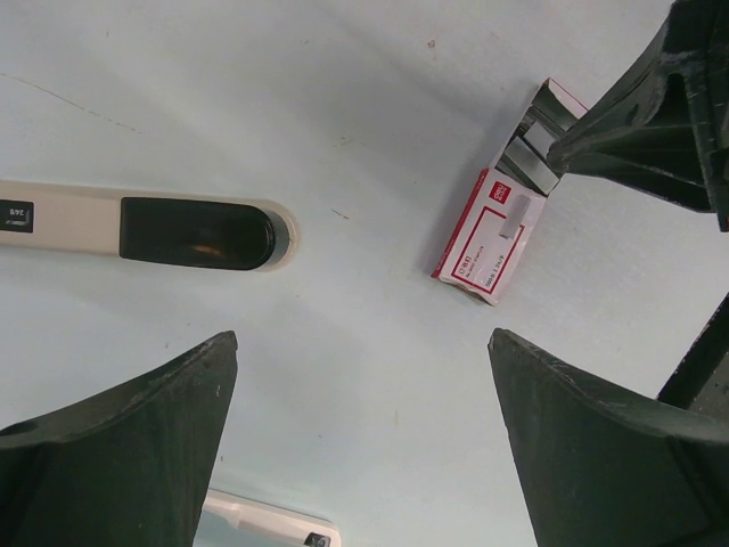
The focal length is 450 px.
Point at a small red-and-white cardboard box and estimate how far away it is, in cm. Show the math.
Location: (499, 217)
Edges: (465, 290), (517, 182)
Apparent span = √((517 - 465)² + (290 - 182)²) = 120 px
Actual span ≈ 6.6 cm
Depth = focal length · actual span / apparent span = 450 · 6.6 / 120 = 24.8 cm
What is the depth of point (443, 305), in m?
0.257
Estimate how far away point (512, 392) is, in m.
0.126
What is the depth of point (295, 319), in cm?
24.4
